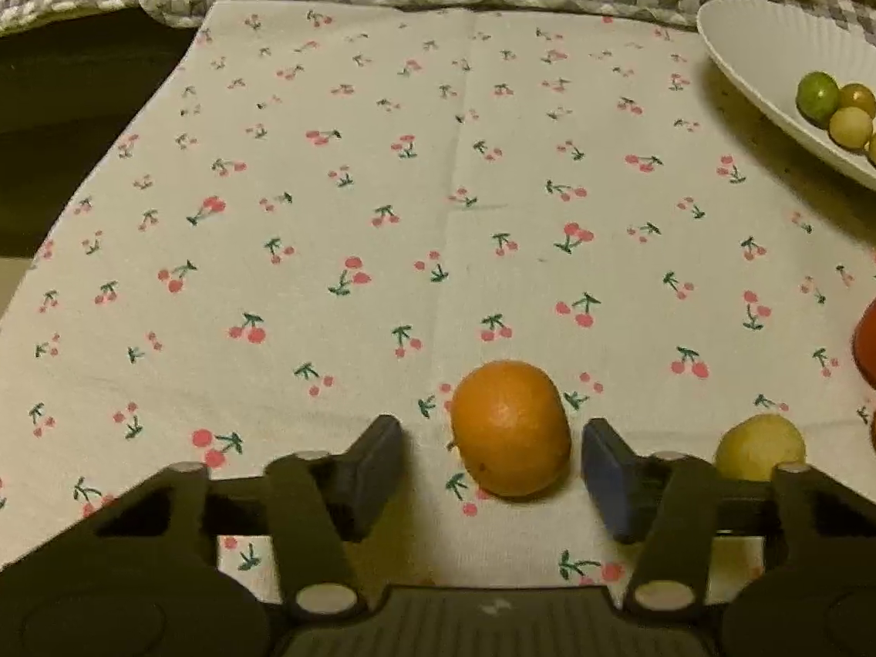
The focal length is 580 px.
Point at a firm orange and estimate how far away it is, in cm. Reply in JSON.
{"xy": [508, 418], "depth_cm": 13.8}
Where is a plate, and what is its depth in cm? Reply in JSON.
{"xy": [765, 45], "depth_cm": 30.6}
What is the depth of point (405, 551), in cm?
14.3
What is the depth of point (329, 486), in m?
0.102
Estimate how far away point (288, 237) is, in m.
0.212
